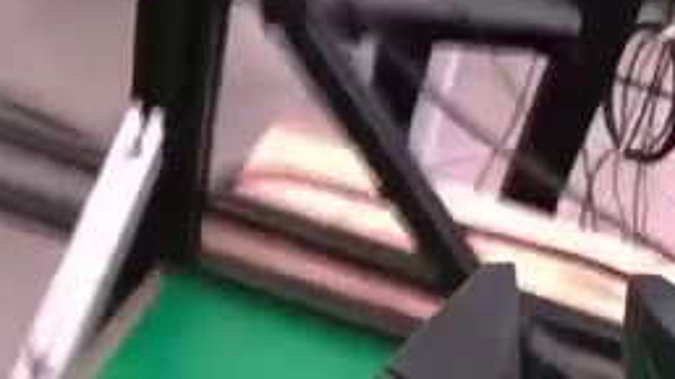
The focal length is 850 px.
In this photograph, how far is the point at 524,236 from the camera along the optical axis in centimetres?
57.2

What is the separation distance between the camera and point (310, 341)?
1.606ft

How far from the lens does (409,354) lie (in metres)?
0.08

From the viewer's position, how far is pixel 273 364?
1.552ft

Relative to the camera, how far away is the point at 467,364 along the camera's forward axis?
0.253 ft

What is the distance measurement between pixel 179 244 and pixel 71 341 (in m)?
0.08

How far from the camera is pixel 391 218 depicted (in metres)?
0.55

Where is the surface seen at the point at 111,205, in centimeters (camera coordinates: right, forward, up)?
(-11.1, 45.9, -0.7)

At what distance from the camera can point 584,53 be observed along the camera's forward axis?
2.881 feet

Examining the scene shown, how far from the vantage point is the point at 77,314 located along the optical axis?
0.45 meters

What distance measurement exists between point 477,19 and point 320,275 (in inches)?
15.59

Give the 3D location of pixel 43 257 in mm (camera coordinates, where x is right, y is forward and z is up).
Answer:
(-487, 1571, -114)

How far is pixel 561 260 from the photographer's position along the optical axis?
561 millimetres

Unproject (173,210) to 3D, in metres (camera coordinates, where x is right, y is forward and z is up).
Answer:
(-0.086, 0.493, -0.011)

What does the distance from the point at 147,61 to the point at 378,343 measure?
0.648 feet

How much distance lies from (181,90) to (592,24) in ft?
1.81
